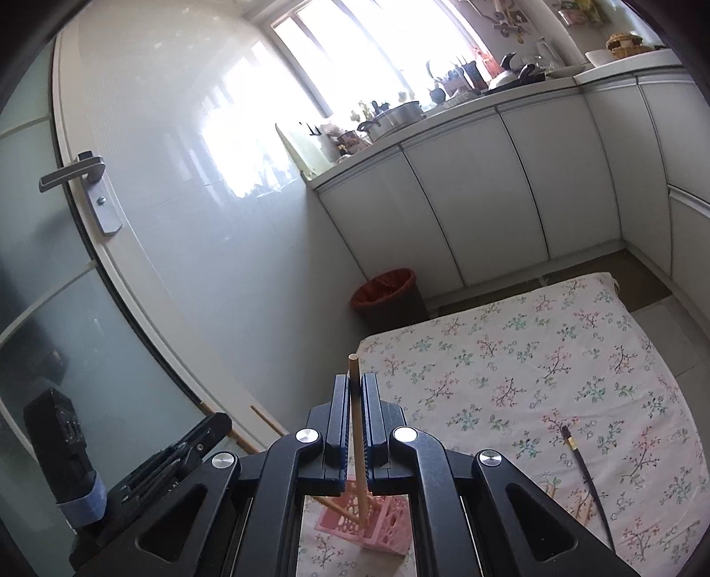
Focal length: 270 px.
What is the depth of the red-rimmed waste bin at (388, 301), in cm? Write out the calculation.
Actual size ~ 23.6 cm
Edge pixels: (357, 311), (419, 292)
Apparent size = sqrt((419 - 357)**2 + (311 - 292)**2) = 65 px
Distance = focal length * actual size / apparent size = 270 * 23.6 / 65 = 98.0 cm
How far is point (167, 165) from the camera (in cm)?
48.6
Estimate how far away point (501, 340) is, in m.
0.452
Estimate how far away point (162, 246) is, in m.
0.461
